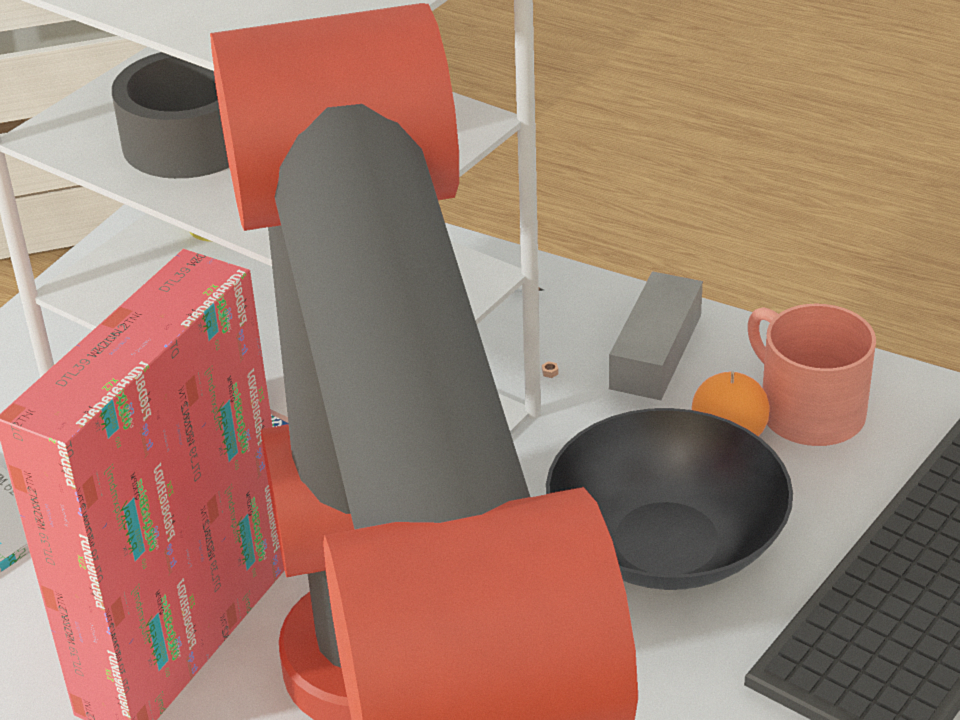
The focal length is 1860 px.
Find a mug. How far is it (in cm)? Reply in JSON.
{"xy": [811, 391], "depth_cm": 144.0}
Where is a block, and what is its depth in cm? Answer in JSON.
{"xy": [655, 335], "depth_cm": 153.0}
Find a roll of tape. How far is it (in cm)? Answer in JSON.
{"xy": [172, 132], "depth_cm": 126.9}
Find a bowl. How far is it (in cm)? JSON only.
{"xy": [678, 493], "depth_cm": 142.9}
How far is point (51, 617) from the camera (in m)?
1.221
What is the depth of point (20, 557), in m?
1.407
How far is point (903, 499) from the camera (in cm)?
140.3
